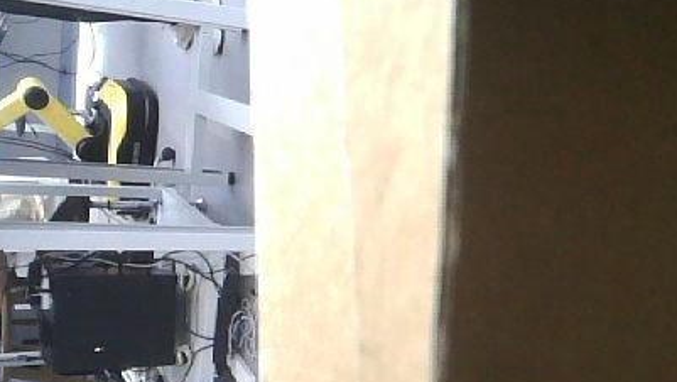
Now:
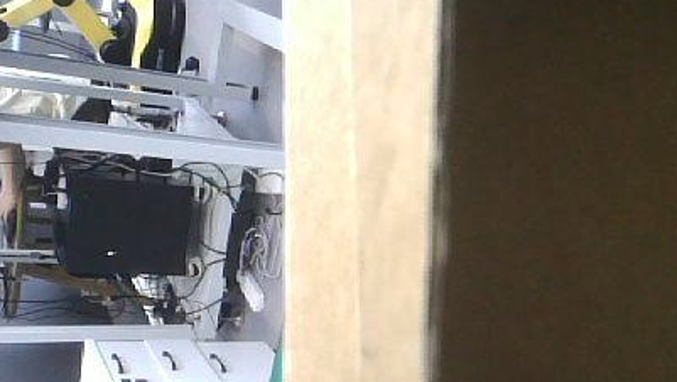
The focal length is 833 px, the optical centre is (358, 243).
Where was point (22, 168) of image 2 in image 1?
[5, 271]
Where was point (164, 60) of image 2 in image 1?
[140, 153]
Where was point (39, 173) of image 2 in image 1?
[22, 274]
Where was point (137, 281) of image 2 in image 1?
[127, 375]
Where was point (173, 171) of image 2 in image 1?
[155, 261]
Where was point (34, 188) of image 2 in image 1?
[18, 290]
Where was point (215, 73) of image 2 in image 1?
[191, 162]
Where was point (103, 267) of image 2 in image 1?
[91, 364]
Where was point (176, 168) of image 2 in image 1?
[158, 258]
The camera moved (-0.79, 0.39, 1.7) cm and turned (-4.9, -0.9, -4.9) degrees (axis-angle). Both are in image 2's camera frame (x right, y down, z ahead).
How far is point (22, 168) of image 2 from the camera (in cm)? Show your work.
In image 1: (5, 271)
Lens distortion: small
With the camera's turn undone = (5, 271) rotated by (4.9, 0.9, 4.9) degrees = (21, 170)
Disparity in y = 170 − 168 = 2 px, too small to triangulate
Estimated depth ≈ 291.9 cm
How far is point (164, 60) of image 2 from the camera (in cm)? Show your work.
In image 1: (140, 153)
Lens distortion: small
With the camera's turn undone = (140, 153) rotated by (4.9, 0.9, 4.9) degrees = (163, 63)
Disparity in y = 63 − 60 = 3 px, too small to triangulate
Estimated depth ≈ 352.3 cm
